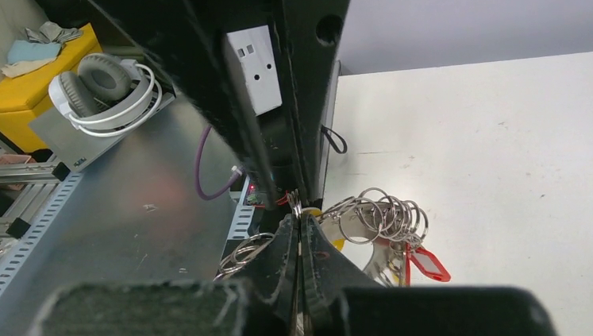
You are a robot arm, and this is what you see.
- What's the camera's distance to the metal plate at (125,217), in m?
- About 0.544 m
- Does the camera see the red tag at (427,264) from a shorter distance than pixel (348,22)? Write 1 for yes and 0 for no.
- 1
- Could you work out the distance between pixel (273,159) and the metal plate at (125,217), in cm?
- About 50.0 cm
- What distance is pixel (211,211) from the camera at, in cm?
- About 51.0 cm
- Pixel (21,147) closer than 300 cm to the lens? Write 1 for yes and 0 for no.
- 1
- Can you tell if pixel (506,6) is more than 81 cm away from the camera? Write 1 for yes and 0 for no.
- 0
